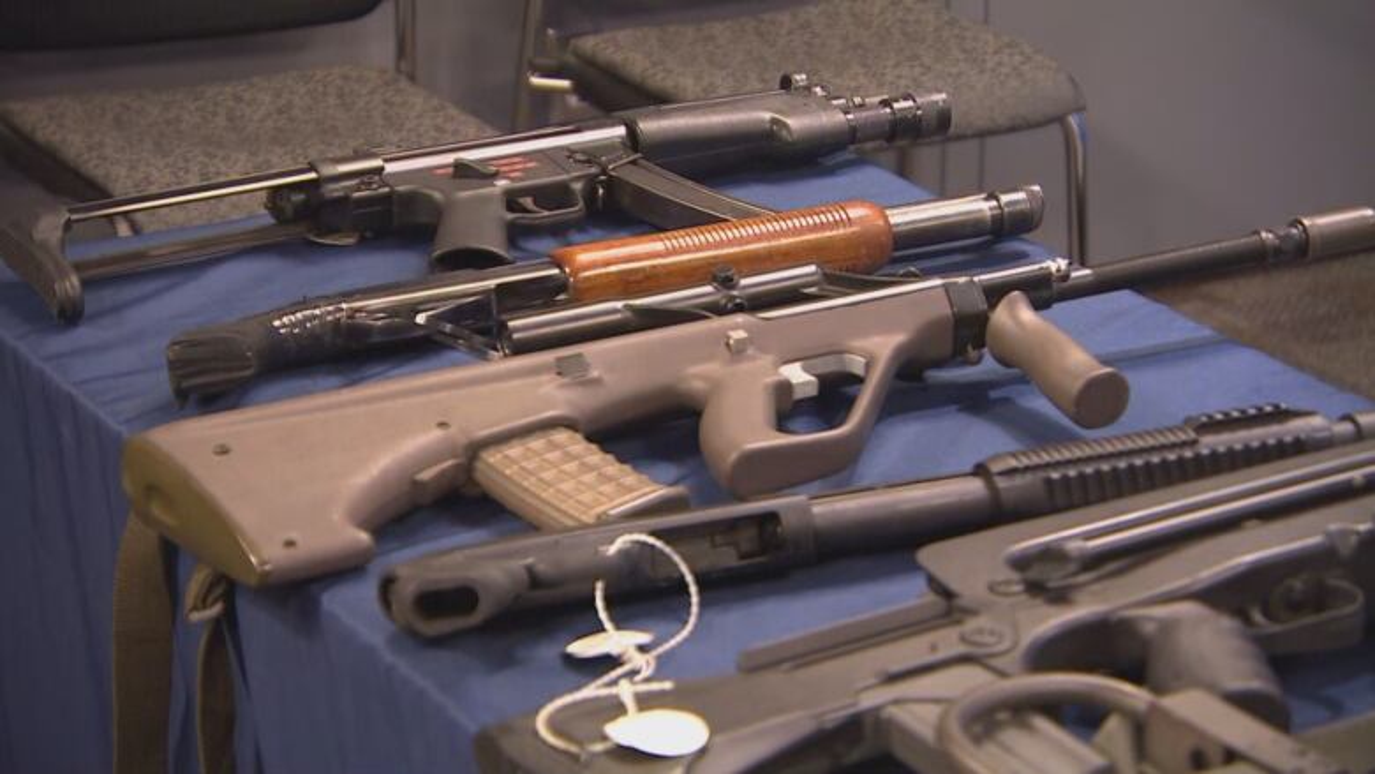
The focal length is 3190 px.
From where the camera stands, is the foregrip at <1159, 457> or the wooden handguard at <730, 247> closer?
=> The foregrip.
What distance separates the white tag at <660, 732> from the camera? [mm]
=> 1555 mm.
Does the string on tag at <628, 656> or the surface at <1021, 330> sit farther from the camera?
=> The surface at <1021, 330>.
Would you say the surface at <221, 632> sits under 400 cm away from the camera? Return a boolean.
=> True
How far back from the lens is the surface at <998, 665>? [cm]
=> 157.4 cm.
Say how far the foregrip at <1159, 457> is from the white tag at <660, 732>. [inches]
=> 14.9 in.
